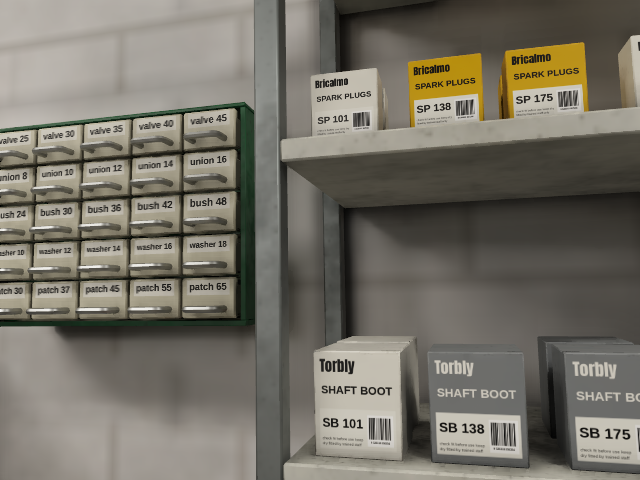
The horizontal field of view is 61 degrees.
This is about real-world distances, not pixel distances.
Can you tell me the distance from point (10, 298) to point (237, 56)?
671 millimetres

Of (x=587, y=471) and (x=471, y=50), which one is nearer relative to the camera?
(x=587, y=471)

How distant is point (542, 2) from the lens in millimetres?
1031

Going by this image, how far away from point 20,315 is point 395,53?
0.890 metres

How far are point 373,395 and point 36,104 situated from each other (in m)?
1.101

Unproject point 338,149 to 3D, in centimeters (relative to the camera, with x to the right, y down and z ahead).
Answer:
(2.3, -11.2, 67.5)

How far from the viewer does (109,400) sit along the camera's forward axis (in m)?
1.178

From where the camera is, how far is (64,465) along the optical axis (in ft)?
3.904

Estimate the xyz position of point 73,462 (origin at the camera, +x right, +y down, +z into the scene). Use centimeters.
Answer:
(-53.6, 48.4, 118.5)

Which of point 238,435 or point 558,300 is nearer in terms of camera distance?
point 558,300

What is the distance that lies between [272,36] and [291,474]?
0.551 meters

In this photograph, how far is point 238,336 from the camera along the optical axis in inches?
44.03

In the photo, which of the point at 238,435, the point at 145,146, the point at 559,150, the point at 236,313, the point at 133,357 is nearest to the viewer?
the point at 559,150

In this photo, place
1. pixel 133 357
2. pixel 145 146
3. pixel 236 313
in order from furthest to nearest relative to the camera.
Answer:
pixel 133 357 → pixel 145 146 → pixel 236 313

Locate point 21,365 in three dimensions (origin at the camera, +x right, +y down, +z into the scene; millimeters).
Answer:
(-680, 286, 1241)

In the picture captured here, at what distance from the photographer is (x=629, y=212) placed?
0.960 meters

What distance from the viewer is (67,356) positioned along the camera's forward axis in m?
1.214

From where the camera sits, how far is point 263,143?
701mm

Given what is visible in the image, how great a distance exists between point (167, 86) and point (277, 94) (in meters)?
0.606

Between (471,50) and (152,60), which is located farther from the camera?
(152,60)

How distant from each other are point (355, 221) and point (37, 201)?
24.35 inches

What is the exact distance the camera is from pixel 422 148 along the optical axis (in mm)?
650

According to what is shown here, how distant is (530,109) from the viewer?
654 mm
